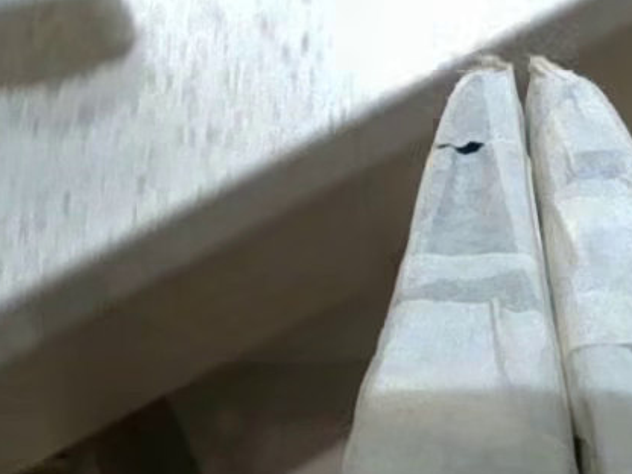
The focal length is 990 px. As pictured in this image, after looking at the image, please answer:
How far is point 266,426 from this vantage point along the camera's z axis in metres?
0.778

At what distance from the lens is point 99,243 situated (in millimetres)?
233

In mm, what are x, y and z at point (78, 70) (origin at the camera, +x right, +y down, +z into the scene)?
(-57, -41, 241)

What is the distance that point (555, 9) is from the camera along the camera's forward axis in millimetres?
232

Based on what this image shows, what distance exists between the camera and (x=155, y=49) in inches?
9.49

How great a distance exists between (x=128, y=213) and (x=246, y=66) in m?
0.045

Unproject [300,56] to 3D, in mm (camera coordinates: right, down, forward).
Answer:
(-4, -44, 236)

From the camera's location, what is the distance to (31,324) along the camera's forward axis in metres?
0.249

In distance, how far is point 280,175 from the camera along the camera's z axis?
24.0 cm

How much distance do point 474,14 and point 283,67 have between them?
0.048 metres

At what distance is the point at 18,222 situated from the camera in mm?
236

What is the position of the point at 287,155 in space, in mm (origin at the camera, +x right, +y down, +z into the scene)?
(-6, -20, 234)

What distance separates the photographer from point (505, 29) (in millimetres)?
231

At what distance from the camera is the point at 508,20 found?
23.1cm
